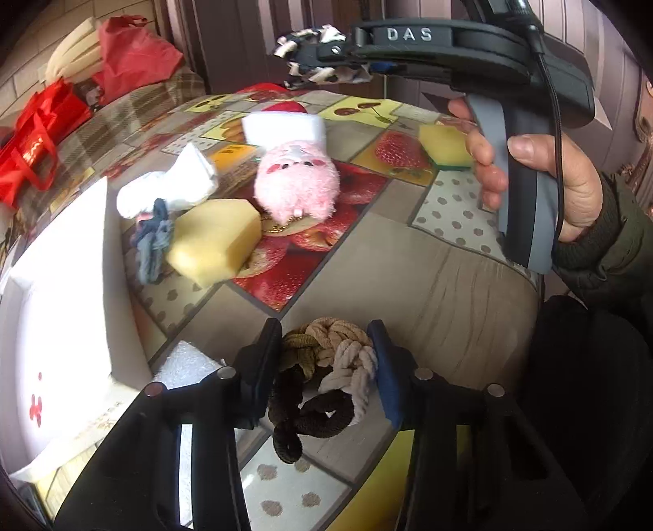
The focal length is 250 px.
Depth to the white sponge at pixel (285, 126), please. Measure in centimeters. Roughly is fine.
About 20 centimeters
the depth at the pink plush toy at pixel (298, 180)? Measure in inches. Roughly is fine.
About 6 inches
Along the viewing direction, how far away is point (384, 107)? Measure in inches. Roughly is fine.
About 13 inches
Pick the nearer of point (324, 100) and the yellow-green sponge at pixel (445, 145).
The yellow-green sponge at pixel (445, 145)
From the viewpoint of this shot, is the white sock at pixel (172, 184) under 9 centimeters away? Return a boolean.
False
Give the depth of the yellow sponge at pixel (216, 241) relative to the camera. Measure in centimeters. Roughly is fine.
About 15 centimeters
